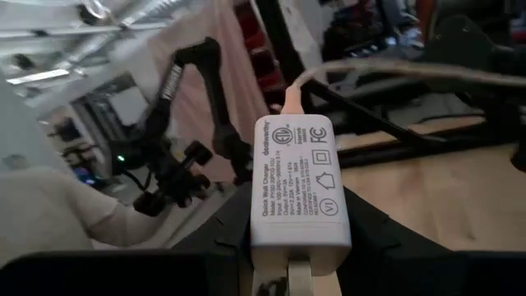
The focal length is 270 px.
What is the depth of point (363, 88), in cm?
89.6
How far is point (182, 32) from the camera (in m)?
2.394
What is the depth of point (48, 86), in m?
4.277
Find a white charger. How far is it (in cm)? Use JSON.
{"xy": [300, 231], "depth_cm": 6.9}
